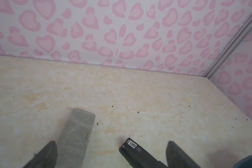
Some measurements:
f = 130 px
* **left or right the stapler at (140, 156):** Right
* **left or right the grey block at (74, 145):** Left
* **measured depth of the grey block at (74, 145):** 29 centimetres
